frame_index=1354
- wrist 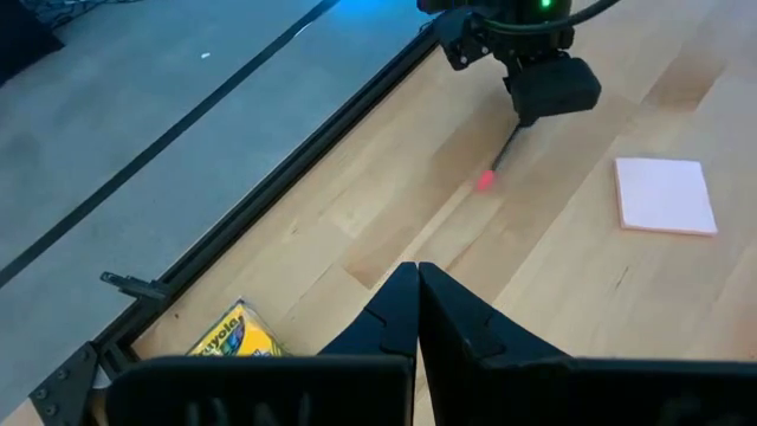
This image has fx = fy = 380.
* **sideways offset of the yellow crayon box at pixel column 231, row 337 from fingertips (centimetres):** left by 14.0
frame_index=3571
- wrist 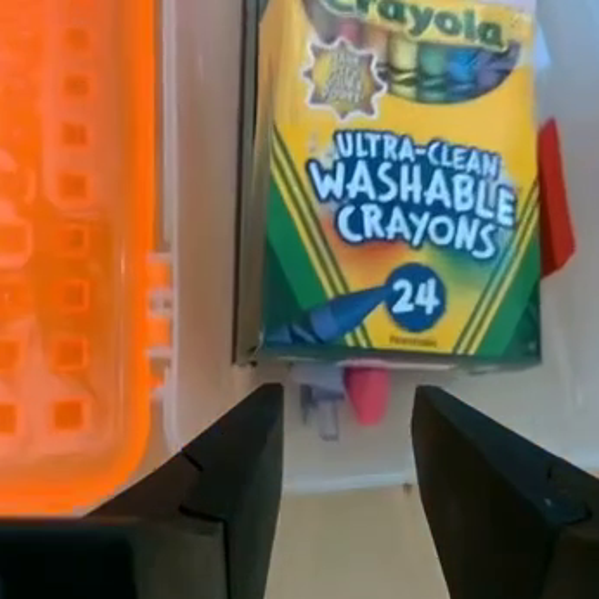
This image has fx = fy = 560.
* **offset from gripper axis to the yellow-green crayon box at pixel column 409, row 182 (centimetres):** right by 1.6, then up by 4.0
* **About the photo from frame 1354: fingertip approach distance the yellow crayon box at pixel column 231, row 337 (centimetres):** 17.6
